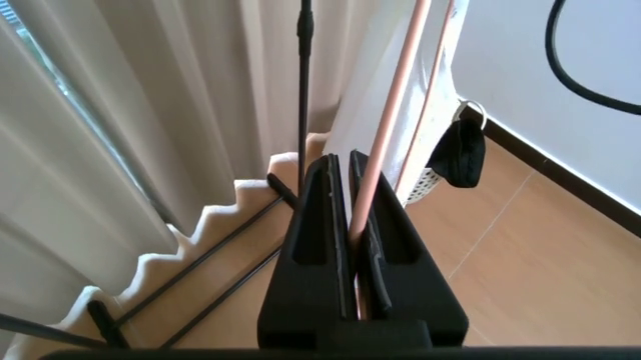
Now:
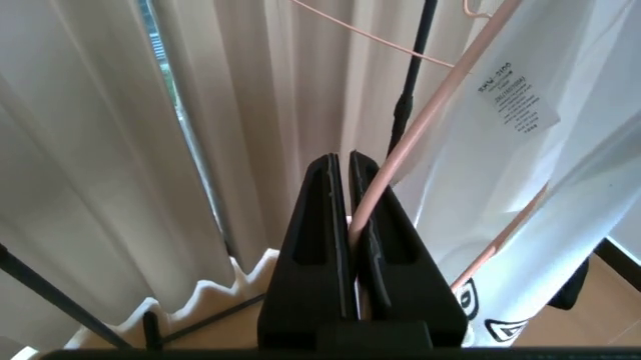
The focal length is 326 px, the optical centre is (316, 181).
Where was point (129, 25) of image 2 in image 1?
out of view
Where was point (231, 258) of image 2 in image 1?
[169, 225]
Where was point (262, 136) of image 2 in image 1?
[164, 86]
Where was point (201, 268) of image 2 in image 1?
[139, 243]
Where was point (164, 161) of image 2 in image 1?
[53, 135]
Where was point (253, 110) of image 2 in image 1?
[144, 57]
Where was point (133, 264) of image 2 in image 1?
[56, 258]
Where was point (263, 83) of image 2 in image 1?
[147, 23]
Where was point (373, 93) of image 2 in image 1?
[272, 19]
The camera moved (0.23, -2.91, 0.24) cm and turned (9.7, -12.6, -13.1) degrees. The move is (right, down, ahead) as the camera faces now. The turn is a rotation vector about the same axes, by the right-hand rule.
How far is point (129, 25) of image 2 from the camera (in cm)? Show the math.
In image 1: out of view, so can't triangulate
Depth ~ 55.8 cm
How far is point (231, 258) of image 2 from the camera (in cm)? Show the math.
In image 1: (169, 225)
Lens distortion: small
With the camera's turn undone = (169, 225) rotated by (-9.7, 12.6, 13.1) degrees = (234, 252)
Disparity in y = 252 - 258 = -6 px, too small to triangulate
Depth ~ 118.2 cm
